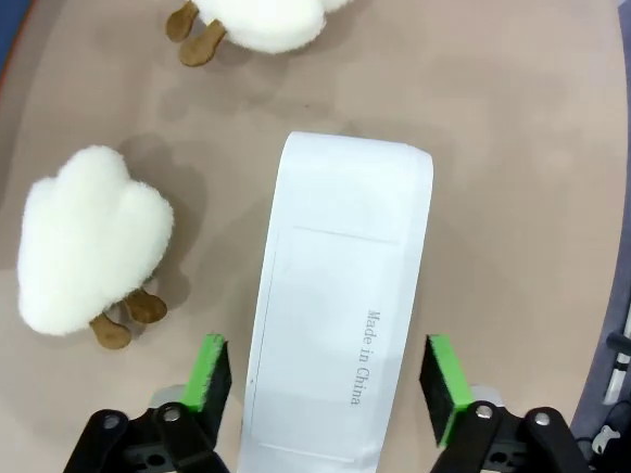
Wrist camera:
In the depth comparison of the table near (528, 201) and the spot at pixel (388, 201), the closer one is the spot at pixel (388, 201).
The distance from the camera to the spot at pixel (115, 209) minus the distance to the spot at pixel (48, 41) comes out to -4.3 cm.
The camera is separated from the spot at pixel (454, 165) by 18.3 cm.
